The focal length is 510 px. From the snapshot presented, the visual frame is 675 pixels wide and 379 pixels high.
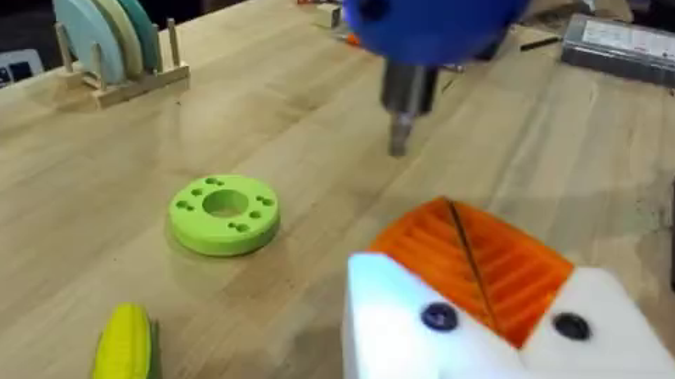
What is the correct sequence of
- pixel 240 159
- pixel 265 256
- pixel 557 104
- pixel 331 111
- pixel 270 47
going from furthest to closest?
pixel 270 47
pixel 557 104
pixel 331 111
pixel 240 159
pixel 265 256

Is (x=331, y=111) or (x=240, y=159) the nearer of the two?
(x=240, y=159)

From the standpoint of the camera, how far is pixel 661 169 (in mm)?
563

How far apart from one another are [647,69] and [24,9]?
5.002 ft

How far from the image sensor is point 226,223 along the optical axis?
39.8 cm

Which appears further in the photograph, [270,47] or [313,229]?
[270,47]

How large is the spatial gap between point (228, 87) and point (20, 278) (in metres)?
0.343

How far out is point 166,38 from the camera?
740 millimetres

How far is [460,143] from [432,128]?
4.1 cm

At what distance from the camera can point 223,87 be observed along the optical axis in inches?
24.87

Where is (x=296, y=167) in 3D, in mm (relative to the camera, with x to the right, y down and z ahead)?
(-40, -22, 506)

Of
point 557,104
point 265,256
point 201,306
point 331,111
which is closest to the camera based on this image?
point 201,306

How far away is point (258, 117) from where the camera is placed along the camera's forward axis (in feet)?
1.903

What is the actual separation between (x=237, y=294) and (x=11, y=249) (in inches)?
7.04

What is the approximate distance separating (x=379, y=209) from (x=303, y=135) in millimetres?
143

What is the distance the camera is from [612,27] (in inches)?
34.16

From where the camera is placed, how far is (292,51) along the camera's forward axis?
748 mm

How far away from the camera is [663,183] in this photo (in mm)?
539

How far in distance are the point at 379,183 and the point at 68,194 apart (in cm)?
28.1

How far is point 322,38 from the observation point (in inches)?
31.29

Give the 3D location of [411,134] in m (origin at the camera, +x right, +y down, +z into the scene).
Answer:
(0.083, -0.062, 0.576)

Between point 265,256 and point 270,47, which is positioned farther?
point 270,47

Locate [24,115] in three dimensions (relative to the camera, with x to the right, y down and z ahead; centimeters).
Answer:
(-33.6, -7.9, 54.1)
